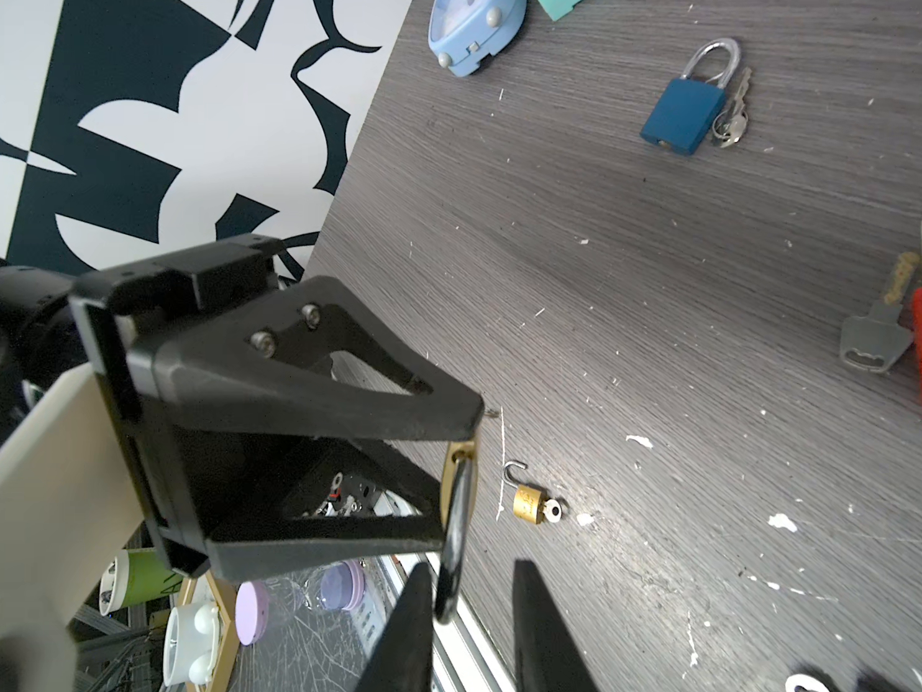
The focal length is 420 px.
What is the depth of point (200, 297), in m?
0.12
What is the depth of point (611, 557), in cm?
25.3
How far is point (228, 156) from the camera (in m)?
0.56
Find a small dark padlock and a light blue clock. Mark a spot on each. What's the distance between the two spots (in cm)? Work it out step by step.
Small dark padlock: at (689, 104), depth ≈ 25.3 cm
Light blue clock: at (478, 13), depth ≈ 35.2 cm
Difference across the image ≈ 17.8 cm
Depth difference = 35.2 - 25.3 = 9.9 cm
Distance = sqrt(difference across the image^2 + depth difference^2) = sqrt(17.8^2 + 9.9^2) = 20.4 cm
